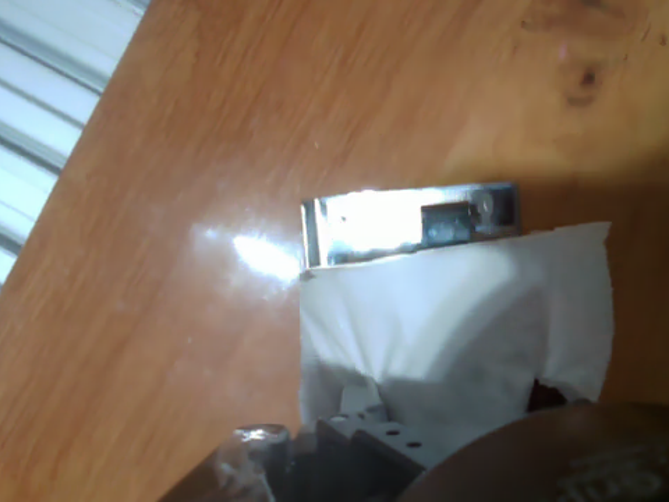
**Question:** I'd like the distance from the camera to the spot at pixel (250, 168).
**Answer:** 31.0cm

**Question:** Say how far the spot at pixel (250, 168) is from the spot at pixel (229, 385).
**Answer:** 10.7cm

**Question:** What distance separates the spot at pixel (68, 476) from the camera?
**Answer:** 31.5cm

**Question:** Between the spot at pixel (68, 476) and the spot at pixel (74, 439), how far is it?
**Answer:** 1.8cm

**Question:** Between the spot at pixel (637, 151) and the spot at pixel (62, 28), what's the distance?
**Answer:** 28.5cm

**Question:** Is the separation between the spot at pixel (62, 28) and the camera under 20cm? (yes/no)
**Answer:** No

